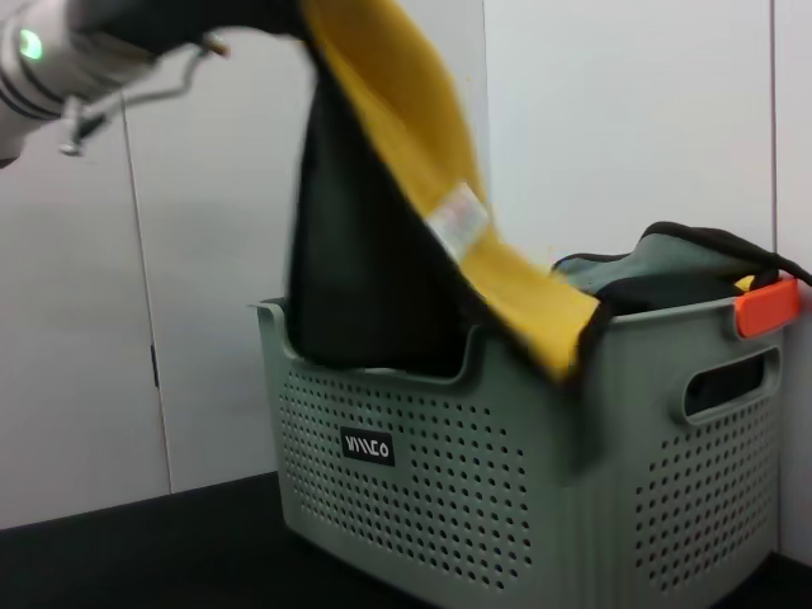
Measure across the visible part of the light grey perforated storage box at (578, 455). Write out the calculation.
Physical size ≈ 36.5 cm
Opposite edges: (279, 458), (777, 454)
Apparent size = √((777 - 279)² + (458 - 454)²) = 498 px
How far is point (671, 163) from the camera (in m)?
0.654
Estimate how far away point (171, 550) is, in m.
0.631
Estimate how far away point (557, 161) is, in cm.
79.5
